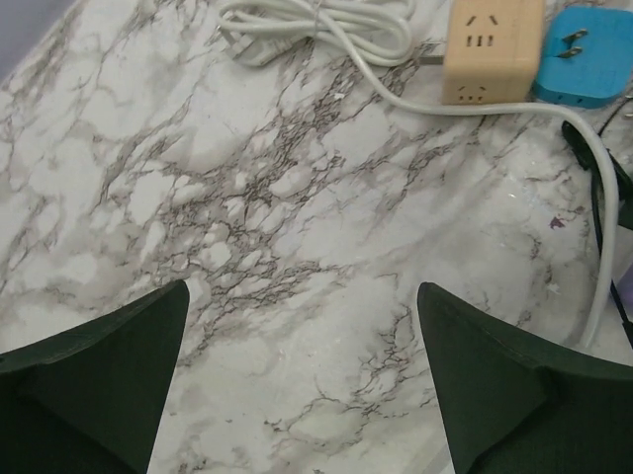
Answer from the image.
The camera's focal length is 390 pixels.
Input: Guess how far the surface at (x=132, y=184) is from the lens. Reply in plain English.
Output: Along the camera's viewing axis, the surface at (x=132, y=184) is 14.9 in out.
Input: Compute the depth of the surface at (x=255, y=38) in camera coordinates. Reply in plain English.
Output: From where the picture was taken, the surface at (x=255, y=38) is about 13.0 in away.
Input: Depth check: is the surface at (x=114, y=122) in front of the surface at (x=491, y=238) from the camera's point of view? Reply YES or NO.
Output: NO
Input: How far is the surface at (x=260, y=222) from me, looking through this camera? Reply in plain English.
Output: The picture puts the surface at (x=260, y=222) at a depth of 13.2 in.
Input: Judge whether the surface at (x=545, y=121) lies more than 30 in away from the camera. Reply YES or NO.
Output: NO
